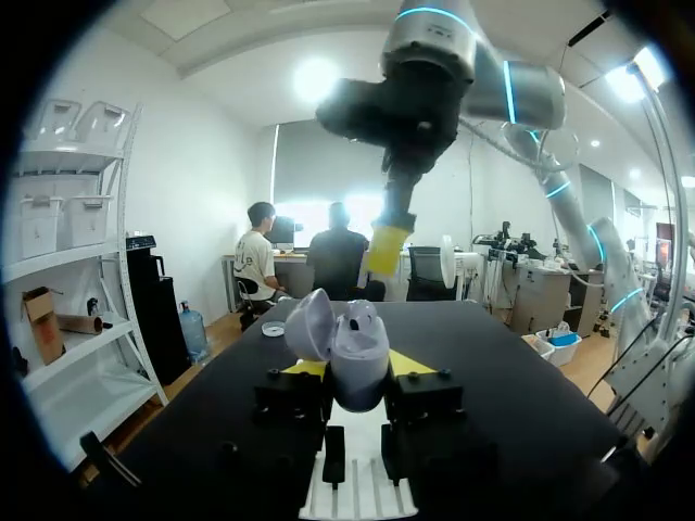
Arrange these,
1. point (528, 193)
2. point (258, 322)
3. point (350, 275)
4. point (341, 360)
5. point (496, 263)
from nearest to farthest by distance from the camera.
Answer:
point (341, 360)
point (258, 322)
point (350, 275)
point (496, 263)
point (528, 193)

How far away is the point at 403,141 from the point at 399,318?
527 mm

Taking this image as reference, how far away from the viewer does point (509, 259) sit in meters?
1.814

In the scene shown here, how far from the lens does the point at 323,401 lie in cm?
7.8

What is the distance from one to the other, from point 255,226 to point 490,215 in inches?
107.55

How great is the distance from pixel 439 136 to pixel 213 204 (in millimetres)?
2527

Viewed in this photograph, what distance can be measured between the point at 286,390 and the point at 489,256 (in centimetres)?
262.0

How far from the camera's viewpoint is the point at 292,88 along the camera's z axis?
1834 millimetres

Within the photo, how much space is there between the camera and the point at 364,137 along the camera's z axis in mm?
156

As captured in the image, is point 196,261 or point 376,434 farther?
point 196,261

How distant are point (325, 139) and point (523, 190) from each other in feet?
9.249

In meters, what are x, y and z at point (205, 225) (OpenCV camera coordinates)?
(-1.550, -0.411, 1.934)

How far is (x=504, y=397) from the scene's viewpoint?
0.832 feet

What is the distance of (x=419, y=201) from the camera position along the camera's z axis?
2669 millimetres

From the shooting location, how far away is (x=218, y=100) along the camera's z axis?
5.637 feet

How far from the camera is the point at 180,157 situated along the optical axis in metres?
1.450

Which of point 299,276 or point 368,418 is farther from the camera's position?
point 299,276

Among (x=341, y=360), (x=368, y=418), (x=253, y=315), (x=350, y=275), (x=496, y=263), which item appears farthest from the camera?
(x=496, y=263)

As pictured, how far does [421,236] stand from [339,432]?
8.895ft

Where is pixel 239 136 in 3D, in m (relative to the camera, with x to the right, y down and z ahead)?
(-1.495, -1.634, 2.268)

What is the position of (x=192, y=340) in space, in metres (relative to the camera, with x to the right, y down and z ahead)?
(-1.265, 0.573, 1.348)

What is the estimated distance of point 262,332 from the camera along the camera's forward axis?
506mm

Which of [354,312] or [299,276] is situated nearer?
[354,312]
